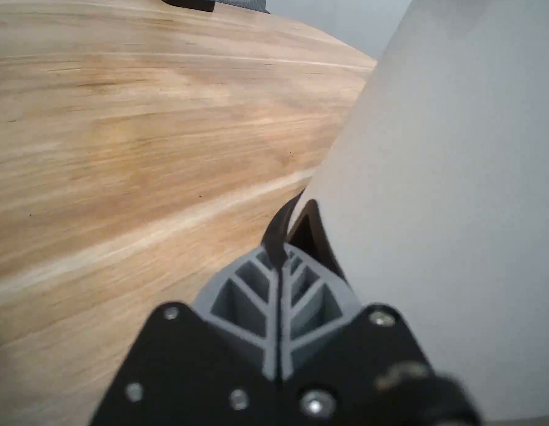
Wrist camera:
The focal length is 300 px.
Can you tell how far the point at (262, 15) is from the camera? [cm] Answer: 63.7
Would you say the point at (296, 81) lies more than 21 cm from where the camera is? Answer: Yes.
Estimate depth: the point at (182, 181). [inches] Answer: 6.4
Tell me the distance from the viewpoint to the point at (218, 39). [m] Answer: 0.375
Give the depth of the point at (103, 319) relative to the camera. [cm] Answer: 10.2
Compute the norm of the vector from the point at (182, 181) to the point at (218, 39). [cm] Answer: 30.4
